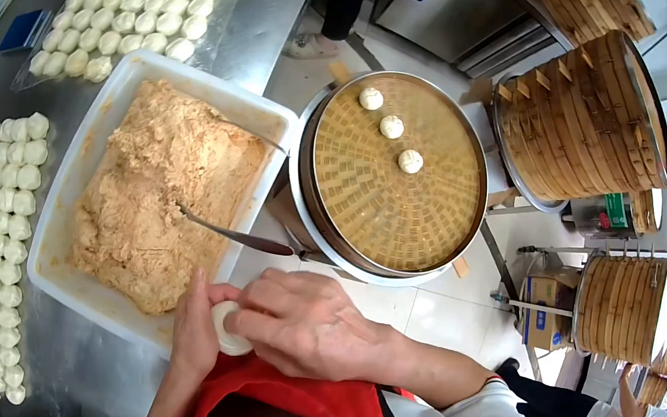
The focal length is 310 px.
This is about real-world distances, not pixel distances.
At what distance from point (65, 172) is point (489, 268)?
1.917 m

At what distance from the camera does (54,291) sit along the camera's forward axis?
10.81 inches

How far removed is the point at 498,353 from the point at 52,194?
221.5cm

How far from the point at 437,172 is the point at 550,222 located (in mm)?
1770

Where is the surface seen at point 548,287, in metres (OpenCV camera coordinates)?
(1.155, 0.380, 1.329)

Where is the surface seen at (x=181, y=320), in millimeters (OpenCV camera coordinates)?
(-133, 96, 236)

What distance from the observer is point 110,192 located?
0.278m

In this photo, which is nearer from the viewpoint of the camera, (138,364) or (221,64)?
(138,364)

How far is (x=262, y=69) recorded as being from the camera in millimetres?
502

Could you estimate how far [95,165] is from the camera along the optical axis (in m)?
0.348

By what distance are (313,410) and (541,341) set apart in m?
1.732

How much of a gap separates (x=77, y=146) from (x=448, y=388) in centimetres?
53.5

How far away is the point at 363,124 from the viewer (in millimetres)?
715

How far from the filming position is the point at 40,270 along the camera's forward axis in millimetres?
275

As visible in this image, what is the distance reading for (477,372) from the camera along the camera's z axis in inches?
11.75

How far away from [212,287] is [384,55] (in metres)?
1.559

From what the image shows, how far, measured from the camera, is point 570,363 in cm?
190.8

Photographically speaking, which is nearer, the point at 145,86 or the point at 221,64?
the point at 145,86

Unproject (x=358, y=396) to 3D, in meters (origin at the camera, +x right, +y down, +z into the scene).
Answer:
(0.025, 0.164, 0.238)

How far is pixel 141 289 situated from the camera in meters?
0.346
